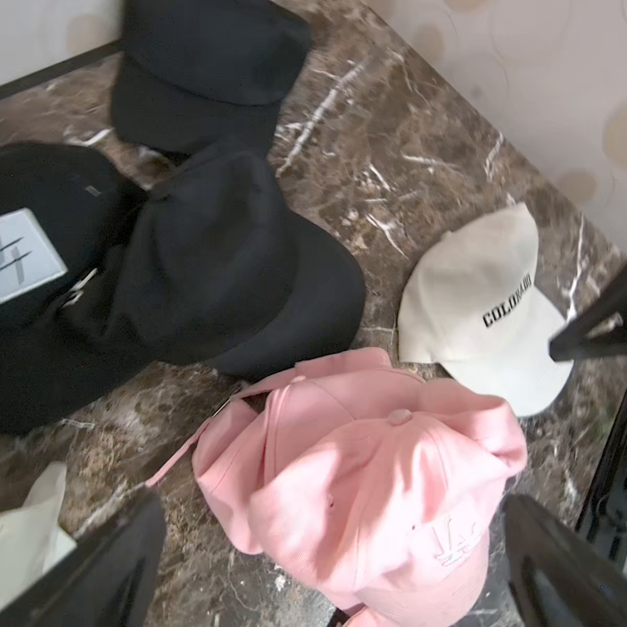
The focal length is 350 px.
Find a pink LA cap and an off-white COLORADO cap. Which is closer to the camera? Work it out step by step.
Pink LA cap: at (353, 482), depth ≈ 20.3 cm
Off-white COLORADO cap: at (478, 321), depth ≈ 38.0 cm
Depths: 20.3 < 38.0
Closer to the camera: pink LA cap
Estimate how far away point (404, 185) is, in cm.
45.5
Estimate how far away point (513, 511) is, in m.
0.092
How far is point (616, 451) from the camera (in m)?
0.411
